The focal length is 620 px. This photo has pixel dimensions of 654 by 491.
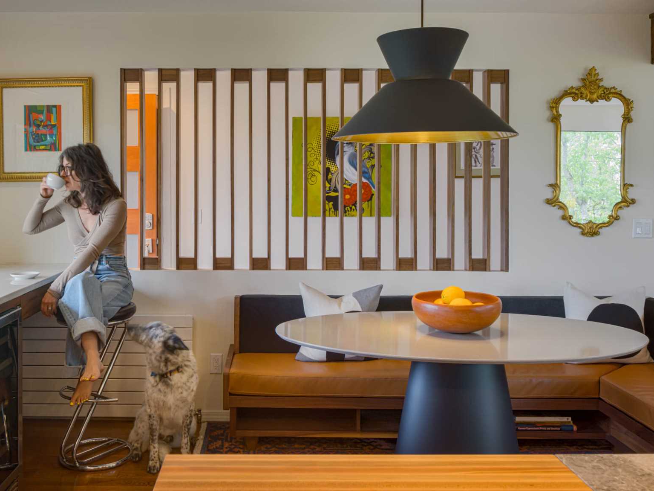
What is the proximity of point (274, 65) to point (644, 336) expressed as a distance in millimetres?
2443

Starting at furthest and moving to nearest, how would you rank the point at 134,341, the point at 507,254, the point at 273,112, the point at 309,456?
1. the point at 273,112
2. the point at 507,254
3. the point at 134,341
4. the point at 309,456

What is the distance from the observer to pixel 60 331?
3.59 metres

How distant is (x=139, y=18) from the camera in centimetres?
357

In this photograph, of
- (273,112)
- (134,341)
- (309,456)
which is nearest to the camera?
(309,456)

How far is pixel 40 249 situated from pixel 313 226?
202cm

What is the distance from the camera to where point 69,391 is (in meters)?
3.45

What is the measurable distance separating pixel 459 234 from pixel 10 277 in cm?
305

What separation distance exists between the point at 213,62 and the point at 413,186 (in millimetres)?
1396

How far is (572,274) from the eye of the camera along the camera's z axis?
3791 millimetres

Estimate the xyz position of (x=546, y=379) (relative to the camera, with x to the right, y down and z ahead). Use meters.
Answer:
(1.10, 0.67, 3.13)

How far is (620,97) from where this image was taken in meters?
3.72

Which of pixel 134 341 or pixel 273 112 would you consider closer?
pixel 134 341

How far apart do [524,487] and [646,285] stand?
3401 millimetres

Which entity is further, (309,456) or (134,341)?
(134,341)

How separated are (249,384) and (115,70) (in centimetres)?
198

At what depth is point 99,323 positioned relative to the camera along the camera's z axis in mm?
2735

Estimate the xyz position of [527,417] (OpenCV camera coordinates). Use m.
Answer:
(1.05, 0.90, 3.25)

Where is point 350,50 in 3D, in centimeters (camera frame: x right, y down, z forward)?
(13, -115, 364)

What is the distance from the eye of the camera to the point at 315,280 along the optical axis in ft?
12.1

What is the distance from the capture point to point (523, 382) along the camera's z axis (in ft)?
10.3

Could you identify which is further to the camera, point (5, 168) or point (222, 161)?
point (222, 161)

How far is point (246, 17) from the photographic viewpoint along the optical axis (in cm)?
360
